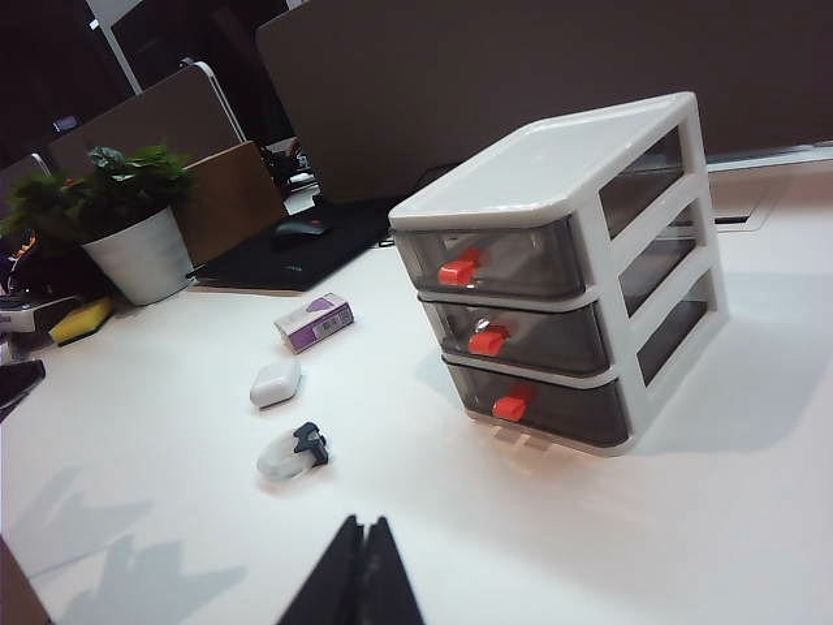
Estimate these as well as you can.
At what distance from the camera does the drawer at (588, 416) appear?
0.336 m
In the real world, how long is the purple-and-white box?
0.076 m
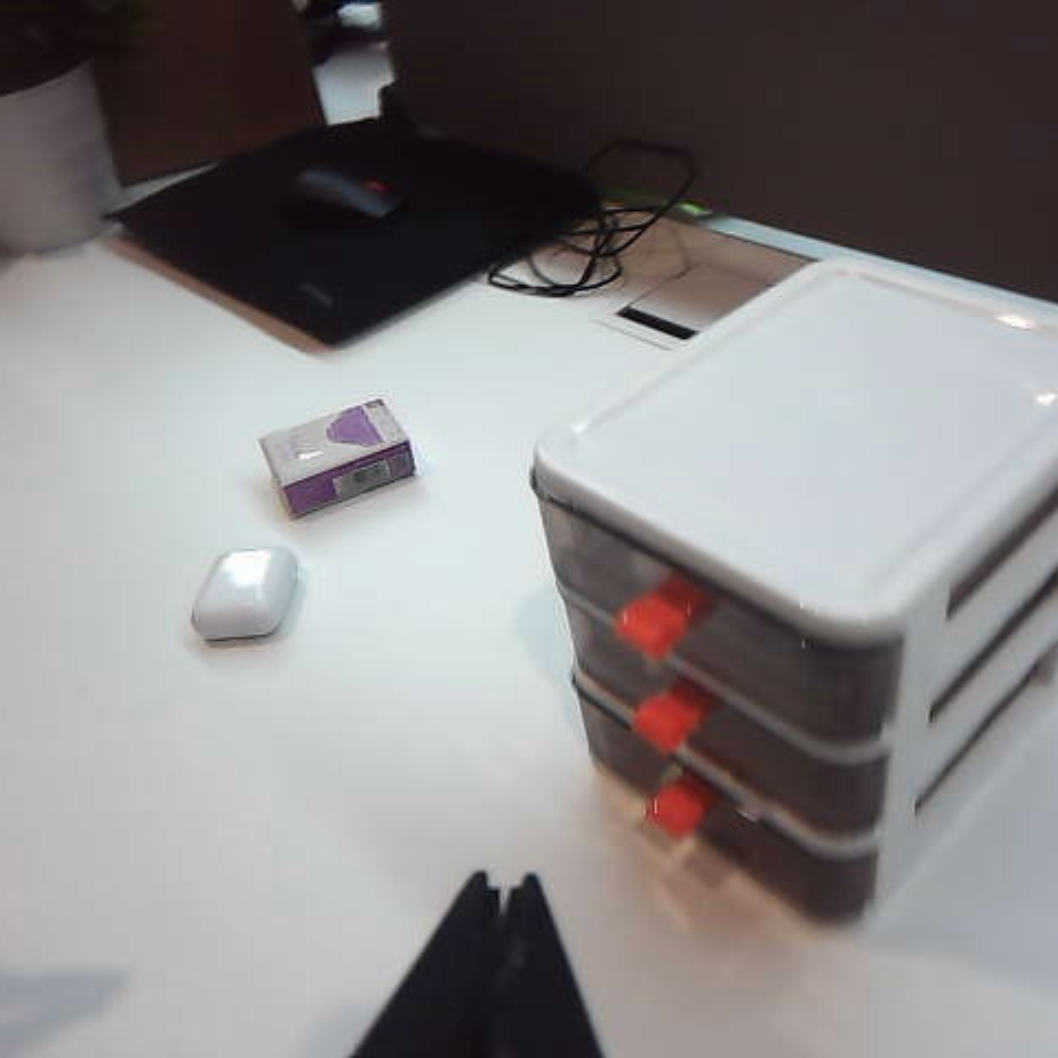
At what distance from the camera does the purple-and-white box appear?
0.558 m
